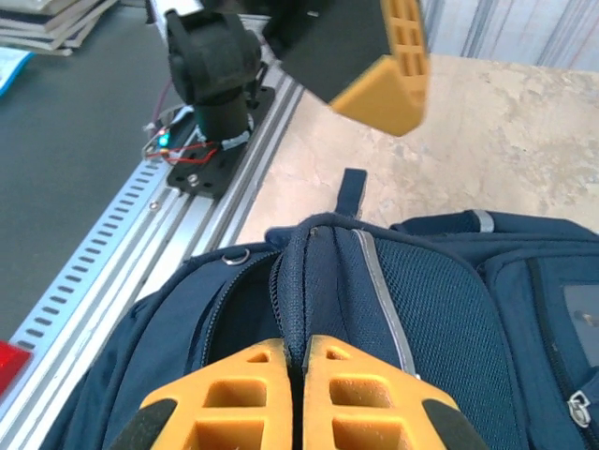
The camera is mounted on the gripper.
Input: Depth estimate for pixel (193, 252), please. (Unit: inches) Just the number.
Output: 14.6
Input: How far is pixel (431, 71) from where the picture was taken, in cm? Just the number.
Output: 53.5
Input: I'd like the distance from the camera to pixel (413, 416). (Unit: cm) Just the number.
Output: 5.8
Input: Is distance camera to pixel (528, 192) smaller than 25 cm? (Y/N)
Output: N
